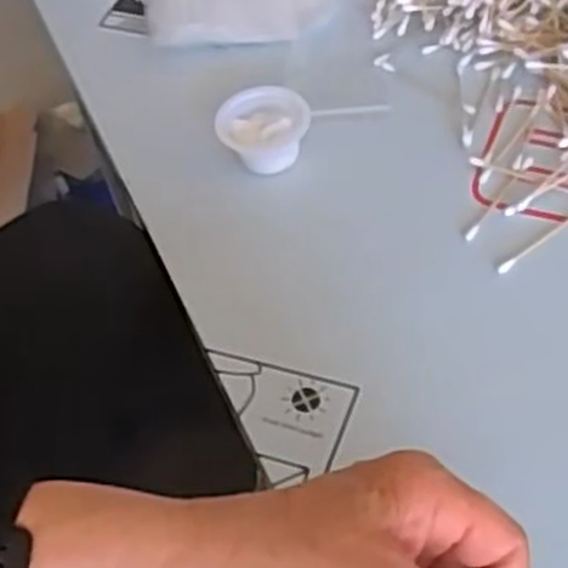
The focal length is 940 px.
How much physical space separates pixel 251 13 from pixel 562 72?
0.209 meters

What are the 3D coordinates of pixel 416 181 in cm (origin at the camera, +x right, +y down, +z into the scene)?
(7.7, -5.9, 54.2)

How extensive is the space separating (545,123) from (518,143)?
0.026 metres

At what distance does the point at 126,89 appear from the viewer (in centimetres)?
62.8

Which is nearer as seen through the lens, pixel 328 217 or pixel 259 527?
pixel 259 527

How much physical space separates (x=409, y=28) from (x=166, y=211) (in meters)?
0.203

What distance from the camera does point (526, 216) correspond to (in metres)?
0.520

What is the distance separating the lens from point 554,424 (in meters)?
0.446

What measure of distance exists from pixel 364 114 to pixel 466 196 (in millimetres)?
92

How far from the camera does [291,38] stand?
622 millimetres

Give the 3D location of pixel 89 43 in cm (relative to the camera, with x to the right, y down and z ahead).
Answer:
(-13.1, -16.4, 66.0)

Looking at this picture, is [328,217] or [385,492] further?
[328,217]

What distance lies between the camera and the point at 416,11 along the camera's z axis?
2.023 ft

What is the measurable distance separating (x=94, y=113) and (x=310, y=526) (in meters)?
0.402

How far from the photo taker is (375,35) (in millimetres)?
624

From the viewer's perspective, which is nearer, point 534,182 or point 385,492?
point 385,492

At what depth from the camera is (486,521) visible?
310mm

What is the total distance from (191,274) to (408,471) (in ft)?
0.830

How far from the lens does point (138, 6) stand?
2.199 feet

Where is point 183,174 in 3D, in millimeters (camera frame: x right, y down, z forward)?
(-60, -67, 582)

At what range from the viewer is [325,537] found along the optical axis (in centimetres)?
28.2
